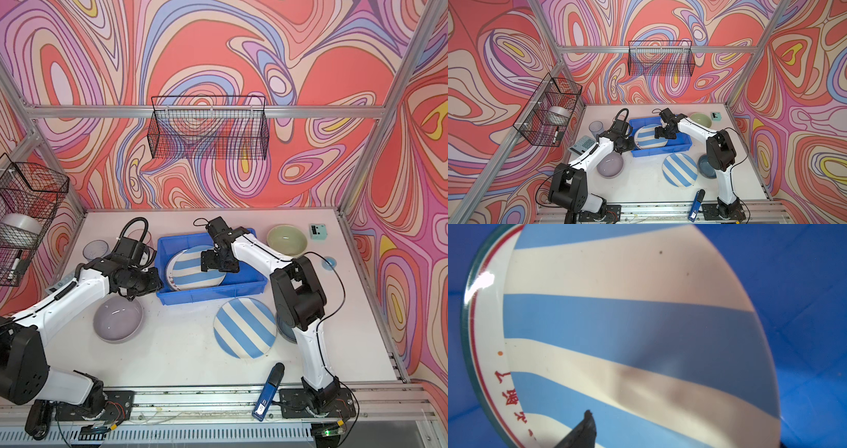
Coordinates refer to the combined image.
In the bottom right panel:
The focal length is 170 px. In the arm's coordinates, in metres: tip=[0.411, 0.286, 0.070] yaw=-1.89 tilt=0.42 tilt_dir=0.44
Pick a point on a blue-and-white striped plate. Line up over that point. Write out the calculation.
Blue-and-white striped plate: at (635, 322)
Where the gripper would land: (667, 424)
Offset right in the image ≈ -0.016 m
Offset up in the image ≈ 0.053 m
Image right, in the arm's axes = (cos(yaw), sin(yaw)) = (cos(-1.89), sin(-1.89)) = (-0.314, -0.949)
Image up, in the arm's axes = (-sin(yaw), cos(yaw)) = (0.949, -0.314)
Move = offset right · image right + offset up · image up = -0.016 · (-0.314, -0.949) + 0.053 · (0.949, -0.314) = (0.055, -0.001) m
Goal = tip + move = (0.411, 0.286) + (0.055, -0.001) = (0.466, 0.285) m
Distance to move = √(0.055² + (-0.001)²) = 0.055 m
Lined up before moving (within 0.02 m)? 0.055 ≥ 0.02, so no
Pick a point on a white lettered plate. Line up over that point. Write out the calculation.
White lettered plate: at (489, 332)
Where the gripper would land: (667, 424)
Offset right in the image ≈ -0.162 m
Offset up in the image ≈ 0.037 m
Image right, in the arm's axes = (cos(yaw), sin(yaw)) = (cos(-1.89), sin(-1.89)) = (-0.314, -0.949)
Image up, in the arm's axes = (-sin(yaw), cos(yaw)) = (0.949, -0.314)
Move = offset right · image right + offset up · image up = -0.162 · (-0.314, -0.949) + 0.037 · (0.949, -0.314) = (0.086, 0.142) m
Goal = tip + move = (0.411, 0.286) + (0.086, 0.142) = (0.497, 0.428) m
Distance to move = √(0.086² + 0.142²) = 0.166 m
Lined up before moving (within 0.02 m)? 0.166 ≥ 0.02, so no
